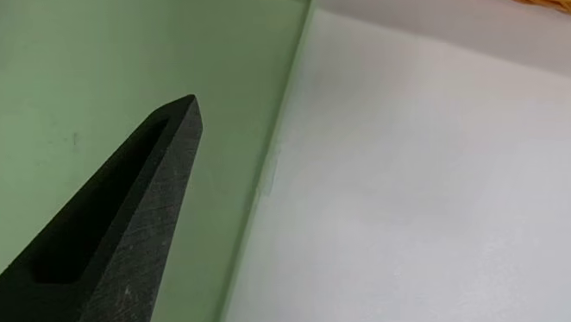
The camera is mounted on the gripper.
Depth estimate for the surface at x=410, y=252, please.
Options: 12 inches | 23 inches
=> 12 inches
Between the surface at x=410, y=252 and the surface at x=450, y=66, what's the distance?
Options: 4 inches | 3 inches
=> 4 inches
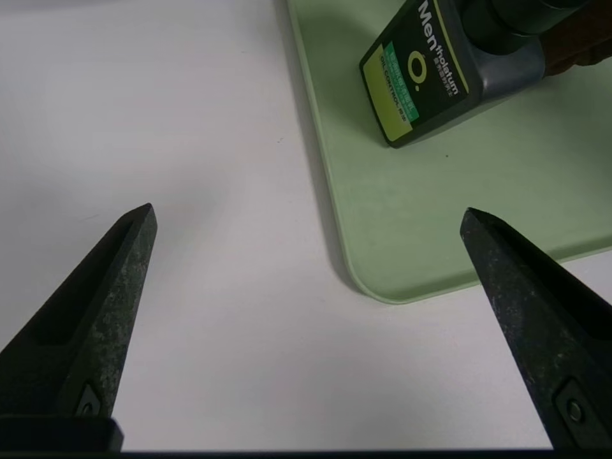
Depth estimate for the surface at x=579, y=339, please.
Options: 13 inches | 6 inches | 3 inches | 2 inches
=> 3 inches
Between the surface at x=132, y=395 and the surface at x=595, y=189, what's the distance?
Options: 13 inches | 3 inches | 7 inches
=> 13 inches
